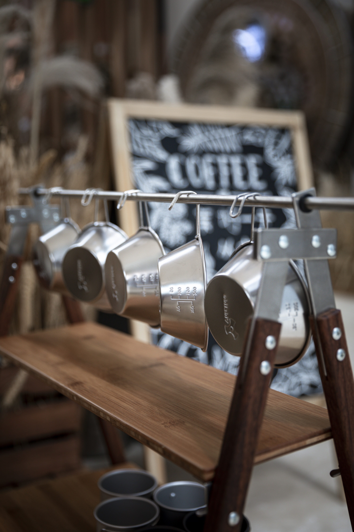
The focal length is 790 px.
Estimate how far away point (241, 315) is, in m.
0.825
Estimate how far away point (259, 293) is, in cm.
79.3
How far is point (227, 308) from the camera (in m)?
0.838
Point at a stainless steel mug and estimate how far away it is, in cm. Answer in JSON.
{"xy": [184, 290], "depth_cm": 88.0}
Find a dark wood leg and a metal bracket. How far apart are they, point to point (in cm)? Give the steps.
Dark wood leg: at (112, 441), depth ~ 130.3 cm
Metal bracket: at (295, 245), depth ~ 80.4 cm
Offset across the image ~ 38.2 cm
Depth offset = 130.3 - 80.4 = 49.9 cm
Total distance = sqrt(offset across the image**2 + depth offset**2) = sqrt(38.2**2 + 49.9**2) = 62.8 cm
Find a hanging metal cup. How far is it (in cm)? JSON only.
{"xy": [242, 300], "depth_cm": 81.8}
